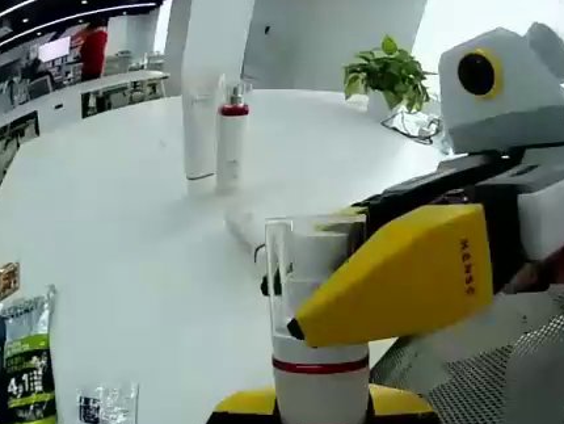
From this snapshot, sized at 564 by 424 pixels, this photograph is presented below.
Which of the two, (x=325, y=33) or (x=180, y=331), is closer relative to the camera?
(x=180, y=331)

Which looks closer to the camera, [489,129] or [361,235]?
[361,235]

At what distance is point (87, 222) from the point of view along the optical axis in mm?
329

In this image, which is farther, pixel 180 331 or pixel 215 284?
pixel 215 284

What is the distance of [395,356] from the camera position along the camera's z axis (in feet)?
0.707

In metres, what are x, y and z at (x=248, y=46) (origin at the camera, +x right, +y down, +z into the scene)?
(-0.529, -2.300, 3.339)

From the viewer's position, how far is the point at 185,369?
0.616ft

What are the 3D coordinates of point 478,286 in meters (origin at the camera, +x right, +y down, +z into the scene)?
(0.045, 0.016, 0.050)

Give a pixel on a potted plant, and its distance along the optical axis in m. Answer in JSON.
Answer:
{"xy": [391, 70], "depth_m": 0.968}

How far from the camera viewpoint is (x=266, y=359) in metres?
0.205

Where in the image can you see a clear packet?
[105,412]

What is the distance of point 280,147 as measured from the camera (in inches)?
23.76

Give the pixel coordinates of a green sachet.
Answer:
[20, 366]

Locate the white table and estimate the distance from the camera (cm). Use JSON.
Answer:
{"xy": [110, 230], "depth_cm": 31.9}

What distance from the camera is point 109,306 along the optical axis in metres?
0.226

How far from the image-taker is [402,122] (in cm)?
105.5

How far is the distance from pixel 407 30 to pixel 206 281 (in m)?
2.813

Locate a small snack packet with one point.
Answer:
(1,281)

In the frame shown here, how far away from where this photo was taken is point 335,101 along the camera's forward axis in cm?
129.0

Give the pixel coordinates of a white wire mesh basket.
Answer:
[531,387]

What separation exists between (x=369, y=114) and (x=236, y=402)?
4.021 feet

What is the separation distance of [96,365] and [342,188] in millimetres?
439

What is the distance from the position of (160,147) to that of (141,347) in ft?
1.515
